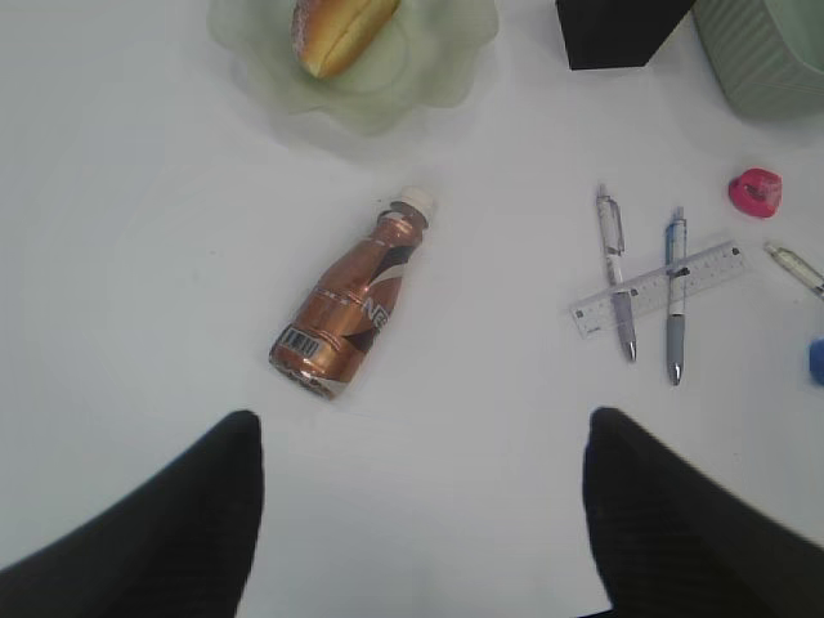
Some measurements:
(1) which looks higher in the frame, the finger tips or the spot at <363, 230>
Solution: the spot at <363, 230>
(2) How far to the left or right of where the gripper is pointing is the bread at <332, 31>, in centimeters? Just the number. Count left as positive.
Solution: 6.5
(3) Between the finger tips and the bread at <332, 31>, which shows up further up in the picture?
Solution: the bread at <332, 31>
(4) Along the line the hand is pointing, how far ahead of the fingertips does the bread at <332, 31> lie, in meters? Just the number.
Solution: 0.410
